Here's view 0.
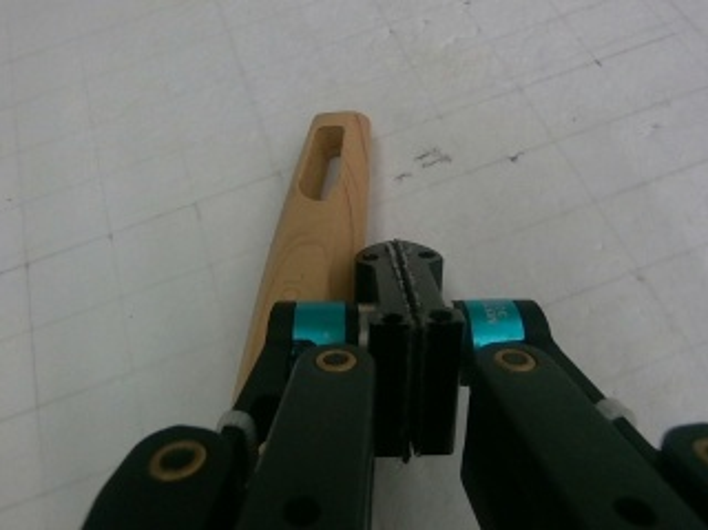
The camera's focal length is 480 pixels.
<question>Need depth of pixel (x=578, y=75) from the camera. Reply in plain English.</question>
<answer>That's 13.3 centimetres.</answer>
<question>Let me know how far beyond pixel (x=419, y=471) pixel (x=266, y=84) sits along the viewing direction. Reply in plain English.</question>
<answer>Looks like 4.6 centimetres.</answer>
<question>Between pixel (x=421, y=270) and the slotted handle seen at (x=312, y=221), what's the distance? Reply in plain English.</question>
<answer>~2.5 centimetres</answer>
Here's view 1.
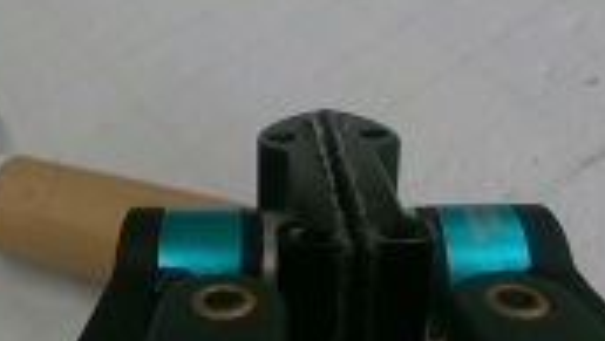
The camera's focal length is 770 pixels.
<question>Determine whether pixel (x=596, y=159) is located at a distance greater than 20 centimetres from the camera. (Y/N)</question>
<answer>N</answer>
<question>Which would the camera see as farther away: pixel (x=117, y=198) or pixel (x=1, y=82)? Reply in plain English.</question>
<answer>Pixel (x=1, y=82) lies farther out.</answer>
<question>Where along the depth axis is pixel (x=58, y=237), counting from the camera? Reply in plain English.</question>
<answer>The camera is 14.4 centimetres from pixel (x=58, y=237).</answer>
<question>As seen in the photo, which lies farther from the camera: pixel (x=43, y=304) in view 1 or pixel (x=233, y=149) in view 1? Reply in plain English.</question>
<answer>Pixel (x=233, y=149) in view 1 is the farther one.</answer>
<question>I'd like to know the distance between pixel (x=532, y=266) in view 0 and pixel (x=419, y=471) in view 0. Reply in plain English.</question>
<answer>Just about 5.3 centimetres.</answer>
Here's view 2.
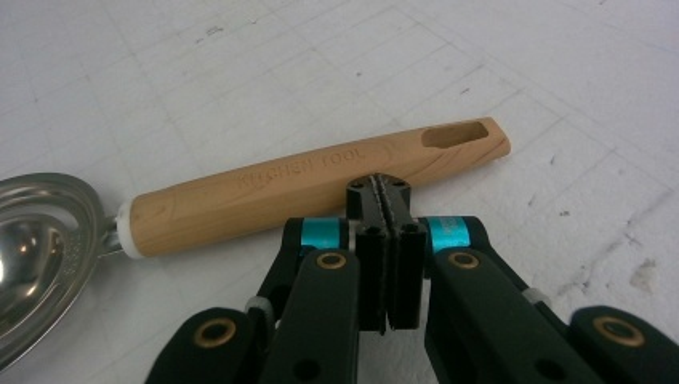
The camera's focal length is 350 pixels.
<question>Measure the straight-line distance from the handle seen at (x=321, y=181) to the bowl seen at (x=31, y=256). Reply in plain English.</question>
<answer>Best guess: 9.7 centimetres.</answer>
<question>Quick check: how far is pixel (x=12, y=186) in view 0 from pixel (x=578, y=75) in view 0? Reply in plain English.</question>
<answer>It's about 16.4 centimetres.</answer>
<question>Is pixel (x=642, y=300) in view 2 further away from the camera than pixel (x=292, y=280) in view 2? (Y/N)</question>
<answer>Y</answer>
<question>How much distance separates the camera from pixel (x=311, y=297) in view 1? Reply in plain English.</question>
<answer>About 7.4 centimetres from the camera.</answer>
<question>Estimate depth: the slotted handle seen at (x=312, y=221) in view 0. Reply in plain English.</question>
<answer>I'd estimate 9.8 centimetres.</answer>
